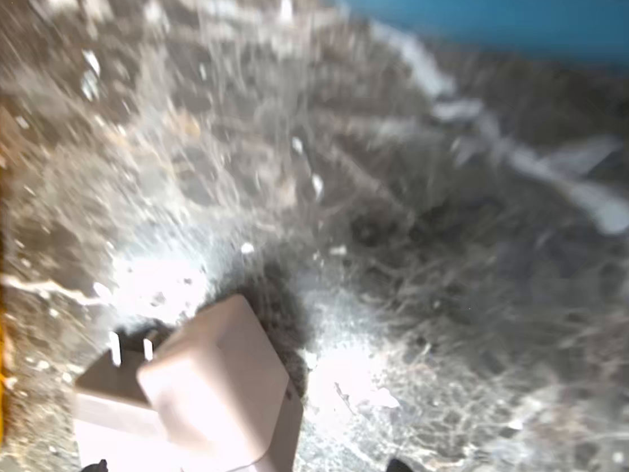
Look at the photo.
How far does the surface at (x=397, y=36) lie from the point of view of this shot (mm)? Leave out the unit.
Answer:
110
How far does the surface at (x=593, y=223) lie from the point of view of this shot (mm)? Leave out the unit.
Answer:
116
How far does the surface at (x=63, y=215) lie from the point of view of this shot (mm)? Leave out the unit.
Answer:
128
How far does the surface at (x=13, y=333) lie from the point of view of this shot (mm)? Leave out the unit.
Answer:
142
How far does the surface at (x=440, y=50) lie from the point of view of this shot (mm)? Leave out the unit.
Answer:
110
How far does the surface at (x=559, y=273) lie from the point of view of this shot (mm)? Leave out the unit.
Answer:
120
